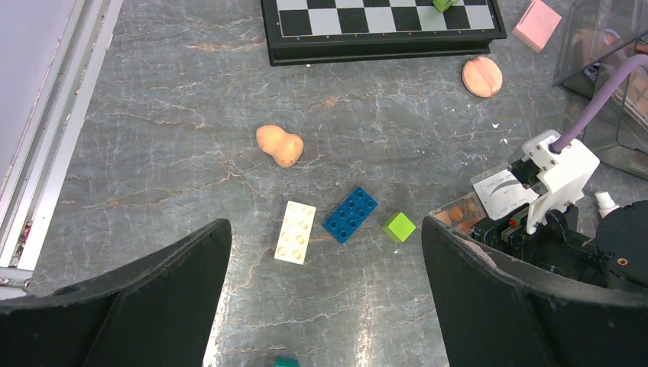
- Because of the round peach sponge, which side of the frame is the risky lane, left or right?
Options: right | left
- right
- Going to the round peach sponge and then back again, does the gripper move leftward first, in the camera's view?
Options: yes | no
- no
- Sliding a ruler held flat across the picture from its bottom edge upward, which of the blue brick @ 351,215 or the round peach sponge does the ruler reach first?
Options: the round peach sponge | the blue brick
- the blue brick
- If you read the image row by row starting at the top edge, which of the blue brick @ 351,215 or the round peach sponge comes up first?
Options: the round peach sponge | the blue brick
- the round peach sponge
